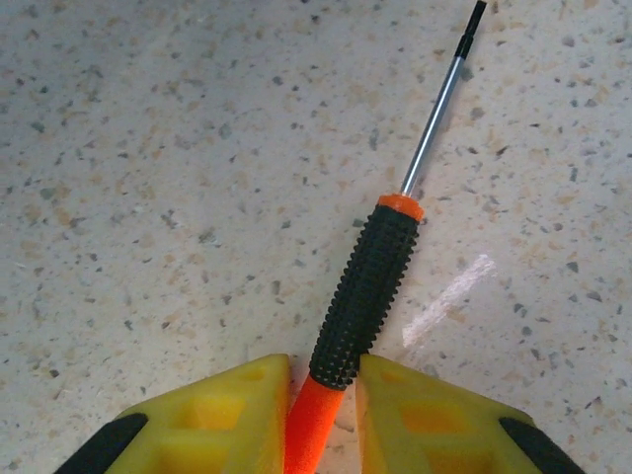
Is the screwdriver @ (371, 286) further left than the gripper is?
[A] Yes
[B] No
[B] No
